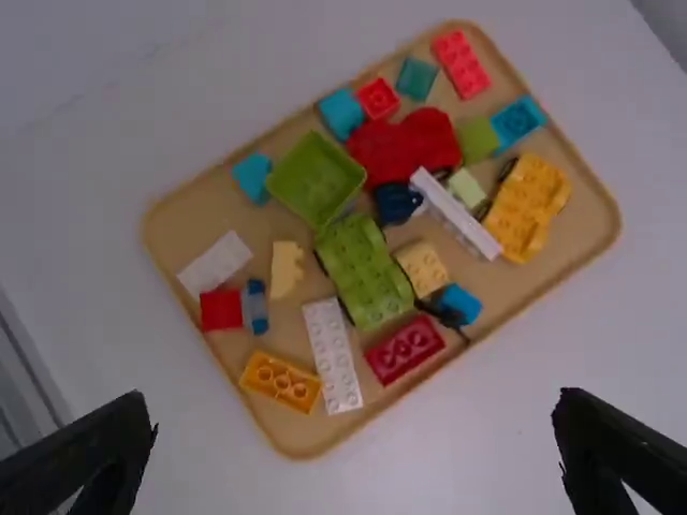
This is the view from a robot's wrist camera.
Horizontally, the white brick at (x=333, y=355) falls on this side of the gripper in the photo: left
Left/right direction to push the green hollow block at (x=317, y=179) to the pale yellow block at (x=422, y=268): right.
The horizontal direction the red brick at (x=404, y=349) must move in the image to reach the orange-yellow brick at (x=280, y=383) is left.
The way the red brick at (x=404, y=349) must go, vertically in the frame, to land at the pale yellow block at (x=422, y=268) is up.
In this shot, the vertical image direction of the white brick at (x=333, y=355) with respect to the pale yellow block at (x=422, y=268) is down.
